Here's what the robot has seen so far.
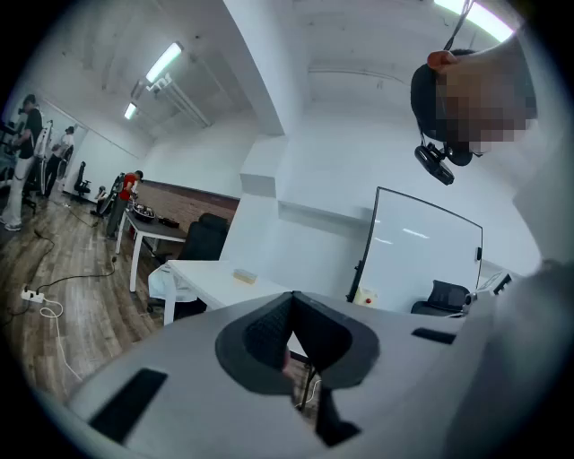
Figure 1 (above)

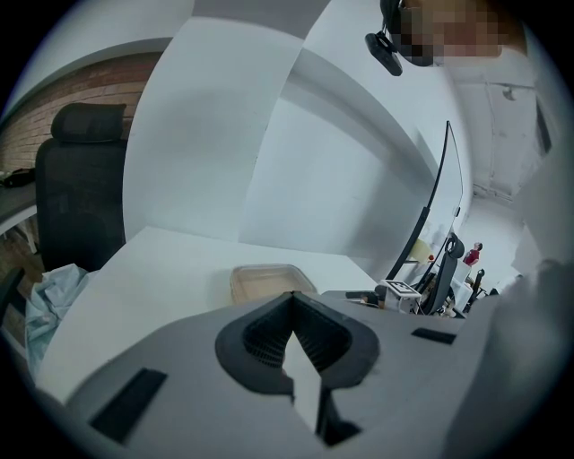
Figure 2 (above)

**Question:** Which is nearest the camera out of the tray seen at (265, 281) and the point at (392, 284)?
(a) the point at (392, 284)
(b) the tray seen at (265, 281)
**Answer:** a

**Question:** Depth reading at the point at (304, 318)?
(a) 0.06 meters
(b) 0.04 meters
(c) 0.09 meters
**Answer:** c

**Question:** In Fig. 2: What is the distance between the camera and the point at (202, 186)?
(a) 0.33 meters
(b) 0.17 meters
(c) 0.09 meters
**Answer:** a

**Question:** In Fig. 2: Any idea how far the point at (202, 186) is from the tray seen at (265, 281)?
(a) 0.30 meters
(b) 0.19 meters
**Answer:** a

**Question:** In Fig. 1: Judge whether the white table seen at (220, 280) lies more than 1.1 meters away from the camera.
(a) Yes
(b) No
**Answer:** b

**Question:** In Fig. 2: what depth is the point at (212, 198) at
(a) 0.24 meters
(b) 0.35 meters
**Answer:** b

